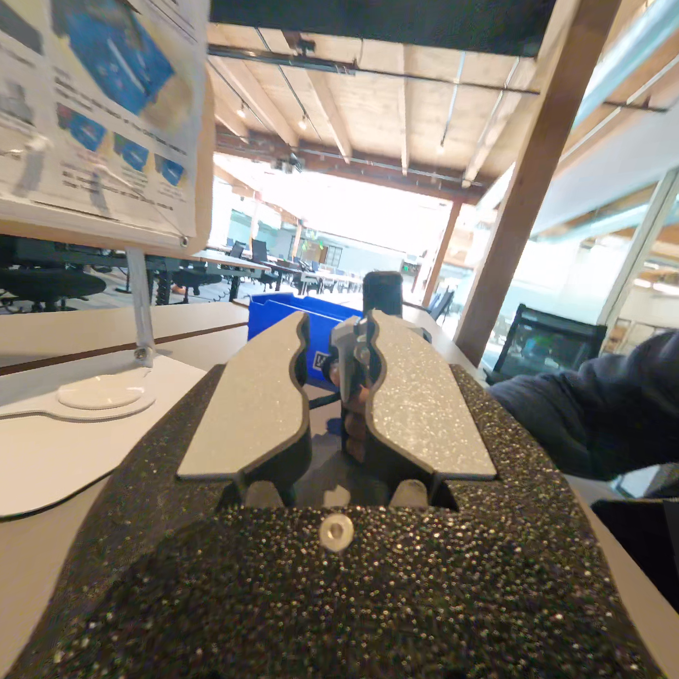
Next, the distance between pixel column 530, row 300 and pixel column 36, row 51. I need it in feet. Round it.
16
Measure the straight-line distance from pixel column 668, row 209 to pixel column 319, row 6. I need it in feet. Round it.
10
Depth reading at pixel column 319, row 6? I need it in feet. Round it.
6
